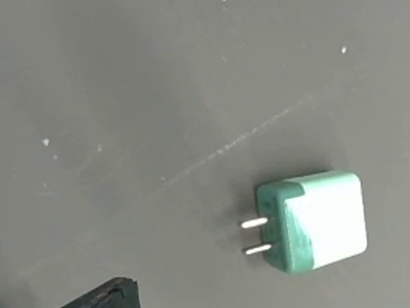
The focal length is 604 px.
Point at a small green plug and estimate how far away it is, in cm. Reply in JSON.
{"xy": [313, 225], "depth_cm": 27.5}
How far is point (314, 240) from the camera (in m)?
0.276
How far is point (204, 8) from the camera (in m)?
0.264
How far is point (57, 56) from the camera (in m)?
0.239
